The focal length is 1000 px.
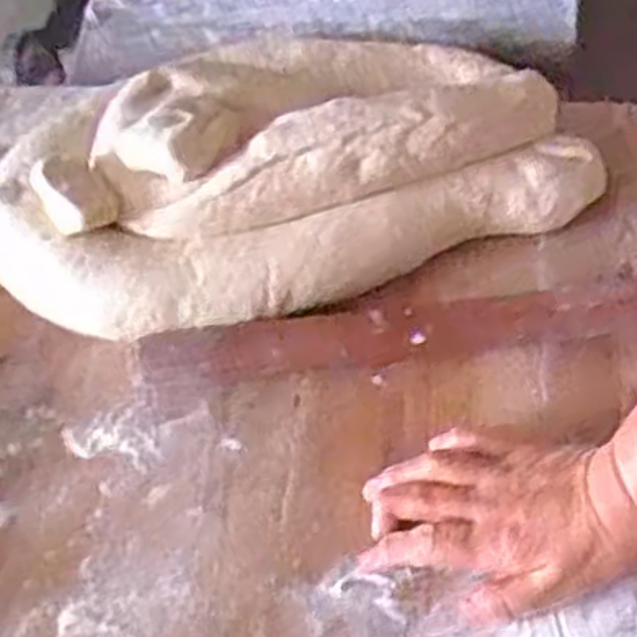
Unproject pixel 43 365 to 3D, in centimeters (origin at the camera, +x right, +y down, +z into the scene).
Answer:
(-16.3, 2.9, 64.0)

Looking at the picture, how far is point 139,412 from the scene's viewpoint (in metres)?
0.617

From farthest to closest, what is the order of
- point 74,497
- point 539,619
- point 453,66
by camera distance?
point 453,66, point 74,497, point 539,619

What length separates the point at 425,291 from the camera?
631mm

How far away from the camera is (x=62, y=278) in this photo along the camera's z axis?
0.627 m

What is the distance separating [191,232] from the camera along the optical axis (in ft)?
2.049

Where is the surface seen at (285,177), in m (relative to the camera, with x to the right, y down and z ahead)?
(-0.018, -0.084, 0.616)

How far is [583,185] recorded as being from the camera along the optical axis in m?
0.649

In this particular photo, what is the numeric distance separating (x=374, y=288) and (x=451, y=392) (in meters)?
0.086

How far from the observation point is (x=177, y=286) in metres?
0.621

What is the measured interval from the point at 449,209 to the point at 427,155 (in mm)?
44

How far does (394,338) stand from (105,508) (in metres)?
0.190

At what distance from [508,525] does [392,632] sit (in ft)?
0.277

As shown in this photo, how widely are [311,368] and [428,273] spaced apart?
0.337 ft

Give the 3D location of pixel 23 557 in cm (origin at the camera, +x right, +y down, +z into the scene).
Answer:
(-15.8, 13.1, 57.4)

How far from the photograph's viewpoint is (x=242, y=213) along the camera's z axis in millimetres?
622

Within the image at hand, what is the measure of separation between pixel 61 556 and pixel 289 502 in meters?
0.126

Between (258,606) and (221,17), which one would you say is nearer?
(258,606)

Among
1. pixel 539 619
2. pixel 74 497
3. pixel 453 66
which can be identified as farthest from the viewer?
pixel 453 66

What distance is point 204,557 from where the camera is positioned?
0.561 meters

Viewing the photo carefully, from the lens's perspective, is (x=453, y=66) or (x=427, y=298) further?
(x=453, y=66)

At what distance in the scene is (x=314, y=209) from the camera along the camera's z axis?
2.058 feet

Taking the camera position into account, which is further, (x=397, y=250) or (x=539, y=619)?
(x=397, y=250)
